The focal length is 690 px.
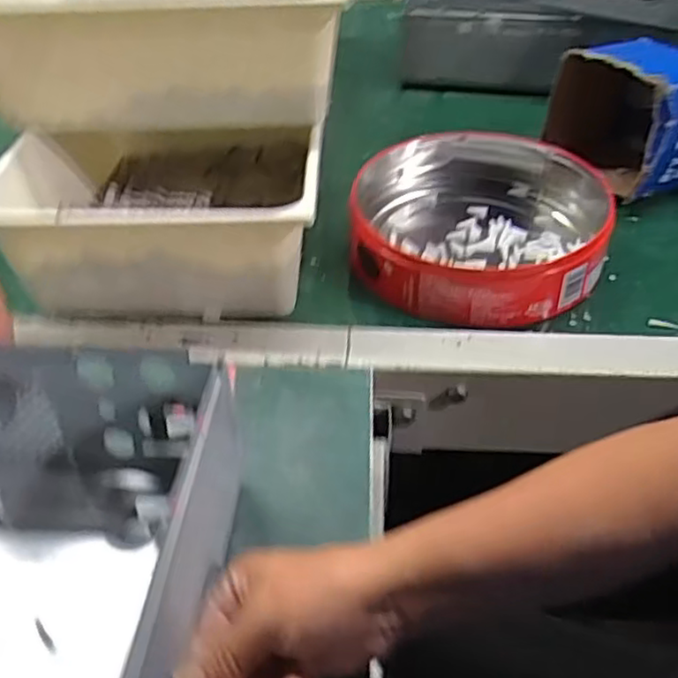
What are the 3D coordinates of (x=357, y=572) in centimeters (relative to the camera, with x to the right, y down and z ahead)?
(0.9, 11.2, 32.8)

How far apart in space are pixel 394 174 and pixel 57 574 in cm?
53.0

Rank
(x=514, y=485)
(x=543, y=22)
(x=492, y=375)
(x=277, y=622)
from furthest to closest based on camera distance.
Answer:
(x=543, y=22) > (x=492, y=375) > (x=514, y=485) > (x=277, y=622)

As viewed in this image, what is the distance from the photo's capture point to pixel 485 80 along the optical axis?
93.7 centimetres

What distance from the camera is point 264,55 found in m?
0.591

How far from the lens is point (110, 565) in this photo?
411mm

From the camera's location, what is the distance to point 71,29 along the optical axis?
1.818 feet

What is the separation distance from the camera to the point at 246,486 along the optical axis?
0.461m

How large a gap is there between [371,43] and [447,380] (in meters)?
0.733

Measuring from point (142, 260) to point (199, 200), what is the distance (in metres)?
0.191

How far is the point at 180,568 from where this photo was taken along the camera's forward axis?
0.334 m

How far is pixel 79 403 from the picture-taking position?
17.31 inches

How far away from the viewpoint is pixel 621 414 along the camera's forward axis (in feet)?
1.825

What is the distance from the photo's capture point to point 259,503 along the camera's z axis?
1.513 ft

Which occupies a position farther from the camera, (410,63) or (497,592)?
(410,63)

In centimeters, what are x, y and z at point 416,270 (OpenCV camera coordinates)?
(6.5, -5.7, 57.3)

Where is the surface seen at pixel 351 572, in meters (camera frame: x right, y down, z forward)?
(0.006, 0.112, 0.328)

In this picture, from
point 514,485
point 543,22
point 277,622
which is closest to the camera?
point 277,622

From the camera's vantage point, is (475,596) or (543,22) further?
(543,22)

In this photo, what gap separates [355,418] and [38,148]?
40.4cm

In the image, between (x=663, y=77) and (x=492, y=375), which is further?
(x=663, y=77)

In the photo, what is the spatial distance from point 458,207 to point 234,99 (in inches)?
10.35

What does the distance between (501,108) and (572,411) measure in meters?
0.512
